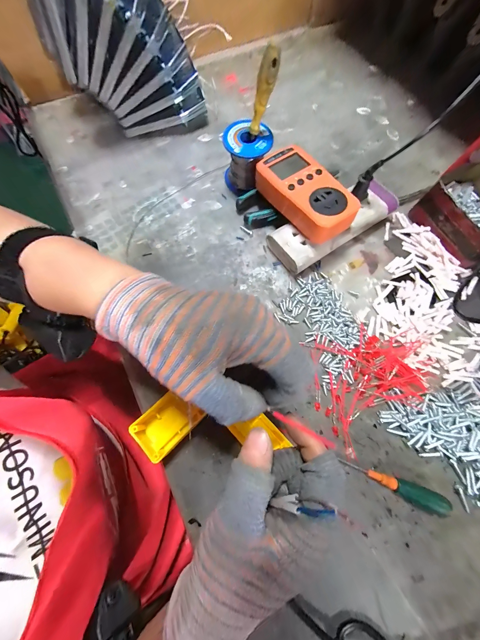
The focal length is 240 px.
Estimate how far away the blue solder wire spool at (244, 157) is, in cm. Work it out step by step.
Edge pixels: (239, 120), (239, 195)
Real span ≈ 10.3 cm
Apparent span = 195 − 120 = 75 px
Depth = focal length × real span / apparent span = 240 × 10.3 / 75 = 33.0 cm
